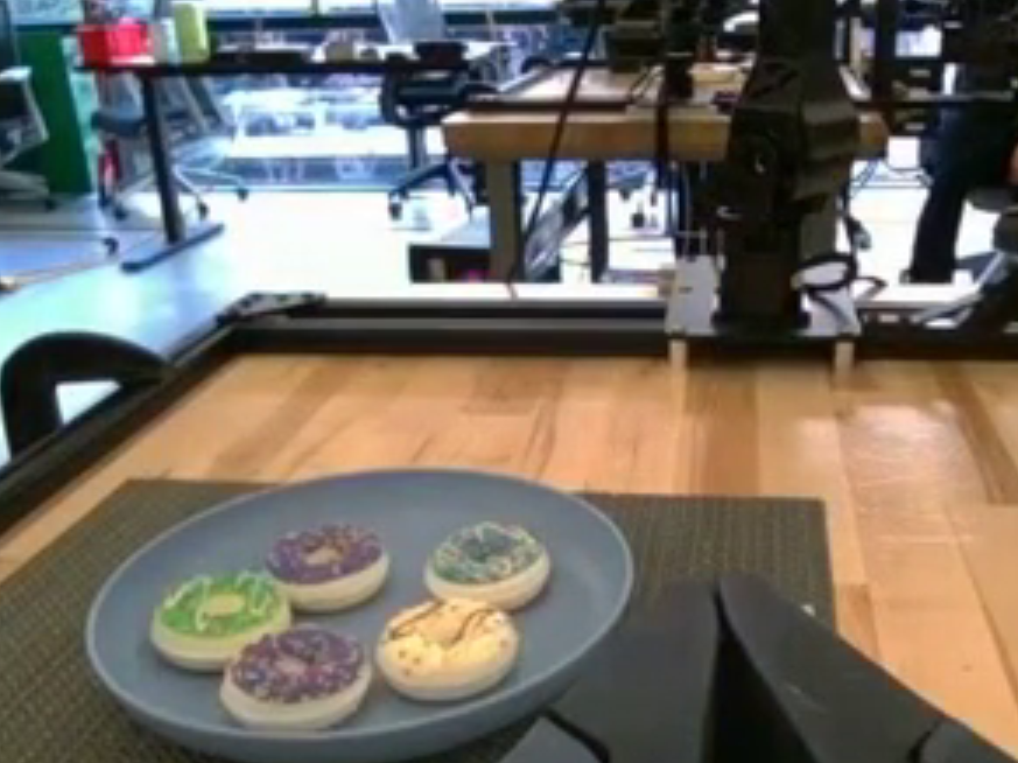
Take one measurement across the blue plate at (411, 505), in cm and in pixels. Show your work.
Physical span: about 19.1 cm
Edge pixels: (94, 664), (632, 574)
Span in pixels = sqrt((632 - 94)^2 + (664 - 574)^2) = 545 px
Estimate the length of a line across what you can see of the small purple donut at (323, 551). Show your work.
Physical span: about 4.6 cm
Edge pixels: (267, 568), (379, 540)
Span in pixels = sqrt((379 - 267)^2 + (568 - 540)^2) = 115 px
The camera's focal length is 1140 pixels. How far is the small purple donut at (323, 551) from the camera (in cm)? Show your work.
Depth = focal length * physical span / span in pixels = 1140 * 4.6 / 115 = 45.6 cm
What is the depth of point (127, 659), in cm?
39.4
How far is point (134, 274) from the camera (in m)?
3.822
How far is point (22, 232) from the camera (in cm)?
442.4
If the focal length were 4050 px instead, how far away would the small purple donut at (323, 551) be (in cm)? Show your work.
Depth = focal length * physical span / span in pixels = 4050 * 4.6 / 115 = 162.0 cm
